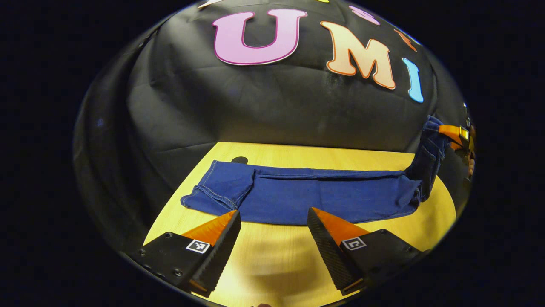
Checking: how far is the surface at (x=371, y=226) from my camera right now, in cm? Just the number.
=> 18.9
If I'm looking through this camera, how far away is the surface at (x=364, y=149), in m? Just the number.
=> 0.461
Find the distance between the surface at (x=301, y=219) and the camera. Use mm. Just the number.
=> 219
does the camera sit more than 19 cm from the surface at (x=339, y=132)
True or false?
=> true
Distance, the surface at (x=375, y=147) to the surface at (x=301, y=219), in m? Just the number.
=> 0.472
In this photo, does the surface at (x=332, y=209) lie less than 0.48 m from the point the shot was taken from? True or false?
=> true
